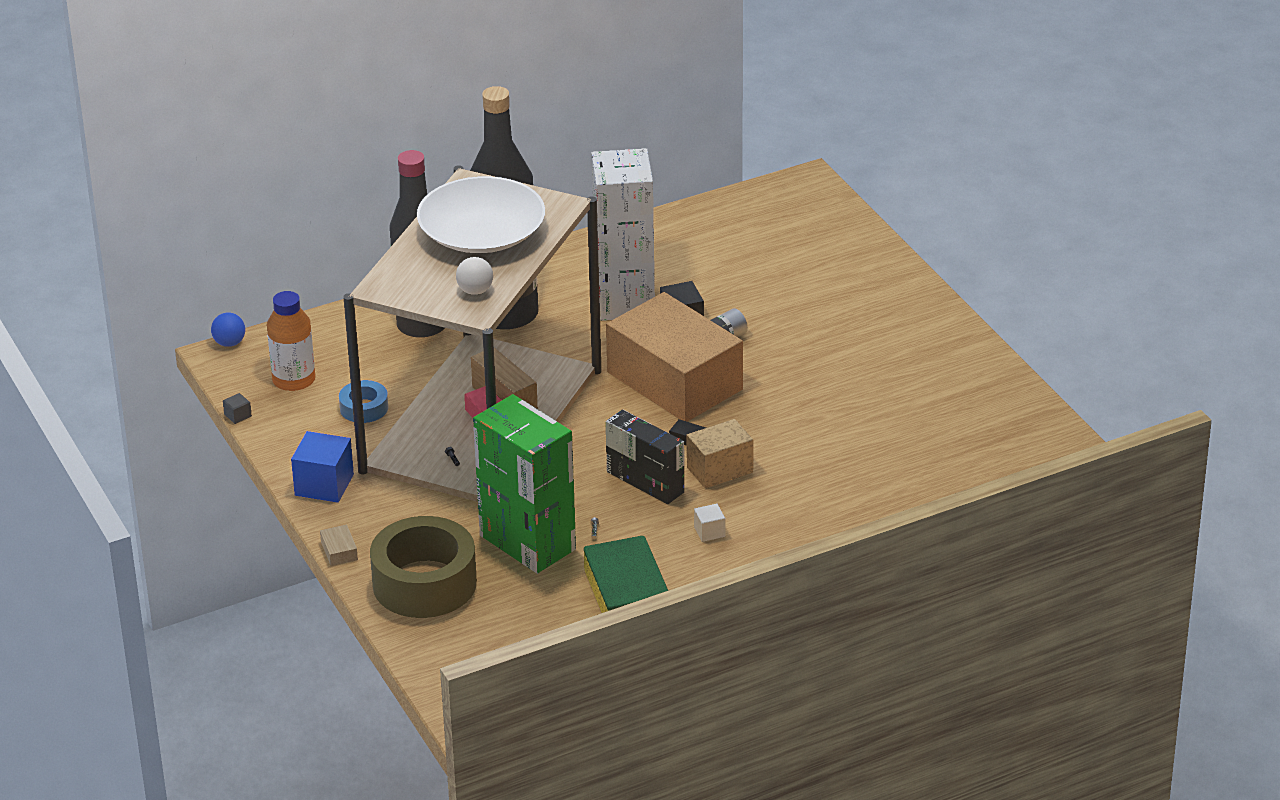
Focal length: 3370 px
Can you tell how far the box at [525, 483] is from the camera?
(a) 11.3 metres
(b) 2.0 metres
(c) 6.3 metres
(d) 3.5 metres
(d) 3.5 metres
How much is the distance from the point at [460, 423] to the box at [525, 483]? Measure in meters. Roughly is fine.
0.3 metres
Is the separation between the point at [460, 423] and the camera under 1.6 metres?
(a) Yes
(b) No
(b) No
